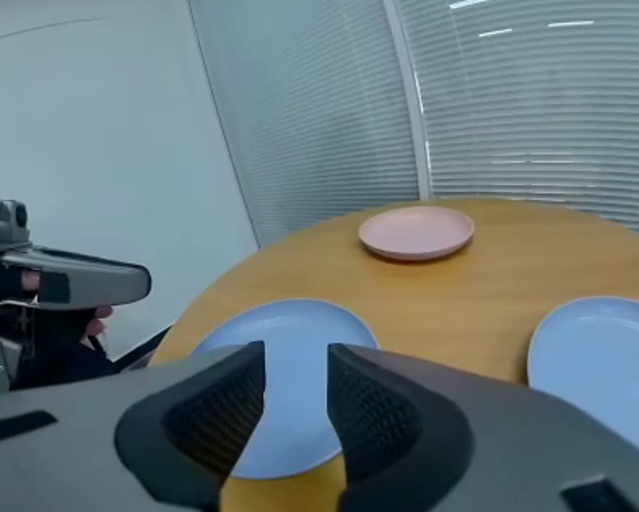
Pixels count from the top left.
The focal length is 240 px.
depth to the point at x=417, y=335	33.8 cm
real distance the point at x=142, y=234 to the point at x=113, y=153	52.2 cm
the point at x=113, y=153 depth	104.0 cm
the point at x=142, y=234 camera range	124.5 cm
